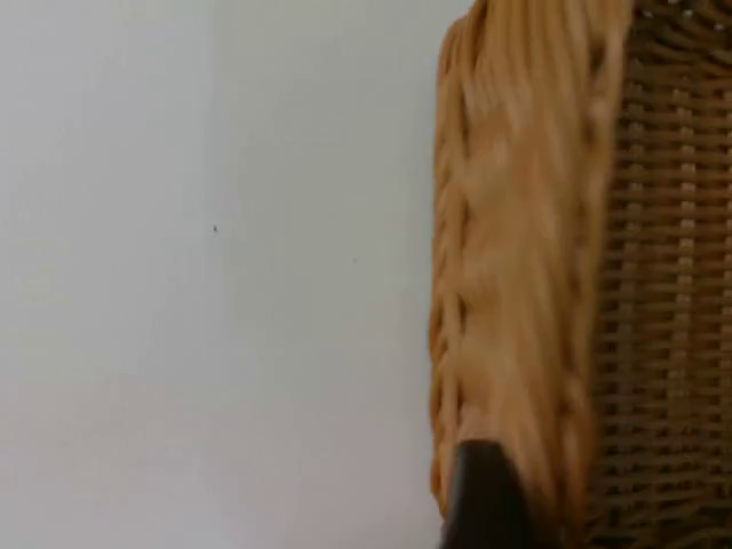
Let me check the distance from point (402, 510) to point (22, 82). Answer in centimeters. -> ~13.6 centimeters
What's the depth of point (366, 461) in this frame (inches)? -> About 7.1 inches.
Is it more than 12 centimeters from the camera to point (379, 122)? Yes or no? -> Yes.
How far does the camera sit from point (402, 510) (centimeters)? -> Roughly 18.4 centimeters.
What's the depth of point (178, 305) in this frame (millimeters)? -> 164 millimeters or so.
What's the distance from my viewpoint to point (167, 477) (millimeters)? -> Roughly 162 millimeters from the viewpoint.
